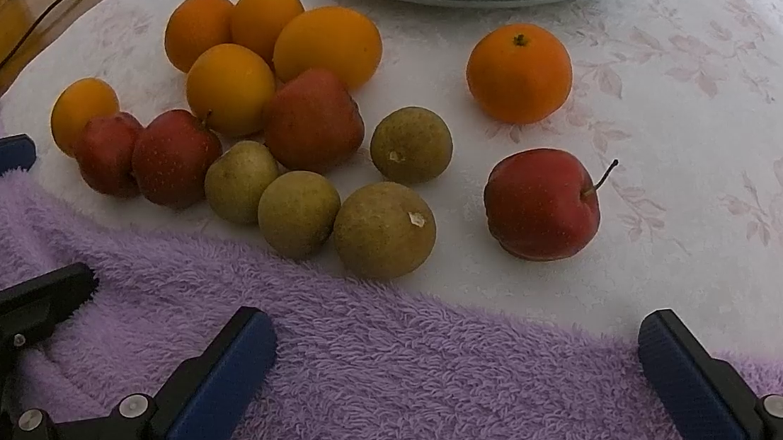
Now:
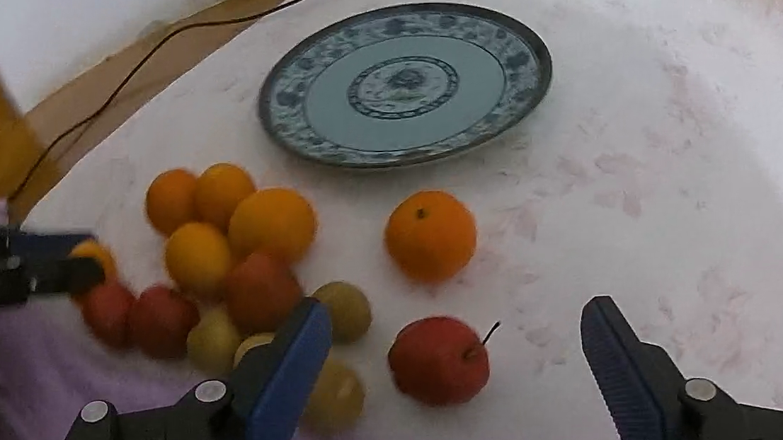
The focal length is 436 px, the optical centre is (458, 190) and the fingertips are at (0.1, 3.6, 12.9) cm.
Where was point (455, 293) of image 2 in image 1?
[540, 139]
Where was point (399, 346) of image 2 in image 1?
[498, 179]
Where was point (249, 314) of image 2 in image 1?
[294, 138]
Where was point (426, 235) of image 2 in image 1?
[523, 67]
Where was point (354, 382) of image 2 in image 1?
[432, 224]
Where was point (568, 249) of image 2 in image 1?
[653, 113]
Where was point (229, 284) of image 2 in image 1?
[271, 107]
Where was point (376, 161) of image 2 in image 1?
[445, 1]
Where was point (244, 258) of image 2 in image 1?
[294, 77]
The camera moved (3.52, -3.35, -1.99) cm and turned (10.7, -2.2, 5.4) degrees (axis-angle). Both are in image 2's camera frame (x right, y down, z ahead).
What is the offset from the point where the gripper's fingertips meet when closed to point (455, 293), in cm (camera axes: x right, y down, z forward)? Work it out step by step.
Match in image 1: (540, 139)
Lens distortion: small
Corrected for the turn = (540, 139) rotated by (-10.7, 2.2, -5.4) degrees = (556, 212)
Shift in x = 556 − 455 = 101 px
Pixels from centre = 556 − 458 = 98 px
Depth = (focal length × move right − pixels from centre × move ahead) / shift = (436 × 3.52 − 98 × (-1.99)) / 101 = (1534.72 − (-195.02)) / 101 = 1729.74 / 101 = 17.1 cm
Right of the camera = (x − centre x) × depth / focal length = (455 − 458) × 17.1 / 436 = -0.1 cm
Down from the camera = (y − centre y) × depth / focal length = (293 − 190) × 17.1 / 436 = 4.0 cm
Offset = (right, down, depth) − fingertips = (-0.1, 4.0, 17.1) − (0.1, 3.6, 12.9) = (-0.2, 0.4, 4.2) cm
Would closing now pinch that exact spot? no
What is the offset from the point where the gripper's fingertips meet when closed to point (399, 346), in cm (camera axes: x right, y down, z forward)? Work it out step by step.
Match in image 1: (498, 179)
Lens distortion: small
Corrected for the turn = (498, 179) rotated by (-10.7, 2.2, -5.4) degrees = (518, 256)
Shift in x = 518 − 399 = 119 px
Pixels from centre = 518 − 458 = 60 px
Depth = (focal length × move right − pixels from centre × move ahead) / shift = (436 × 3.52 − 60 × (-1.99)) / 119 = (1534.72 − (-119.4)) / 119 = 1654.12 / 119 = 13.9 cm
Right of the camera ≈ -2.0 cm
Down from the camera ≈ 5.2 cm
Offset = (right, down, depth) − fingertips = (-2.0, 5.2, 13.9) − (0.1, 3.6, 12.9) = (-2.1, 1.6, 1.0) cm
Would closing now pinch that exact spot? maybe
